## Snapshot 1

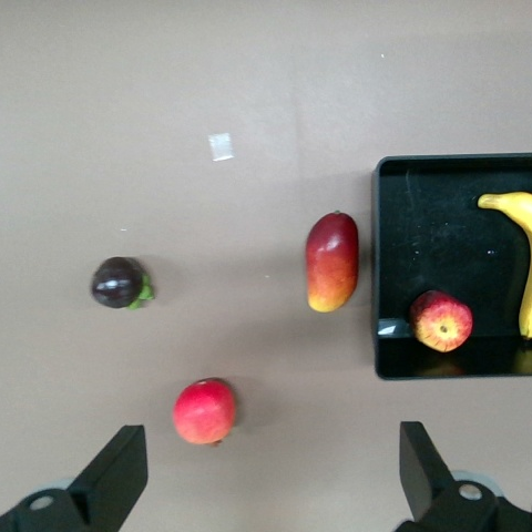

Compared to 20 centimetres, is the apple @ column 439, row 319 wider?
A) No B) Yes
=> A)
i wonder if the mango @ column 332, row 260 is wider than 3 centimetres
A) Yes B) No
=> A)
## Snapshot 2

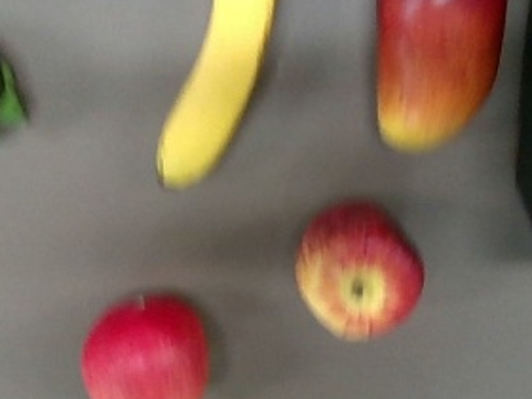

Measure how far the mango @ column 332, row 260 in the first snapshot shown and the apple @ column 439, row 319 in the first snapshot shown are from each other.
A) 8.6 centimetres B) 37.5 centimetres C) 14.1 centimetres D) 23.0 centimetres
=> C)
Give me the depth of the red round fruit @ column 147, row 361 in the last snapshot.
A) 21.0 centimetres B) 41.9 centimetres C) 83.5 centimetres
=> B)
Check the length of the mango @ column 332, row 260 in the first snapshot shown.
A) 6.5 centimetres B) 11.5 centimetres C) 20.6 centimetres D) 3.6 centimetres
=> B)
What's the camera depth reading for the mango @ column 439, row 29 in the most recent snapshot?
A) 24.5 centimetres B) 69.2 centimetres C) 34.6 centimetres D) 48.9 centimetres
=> C)
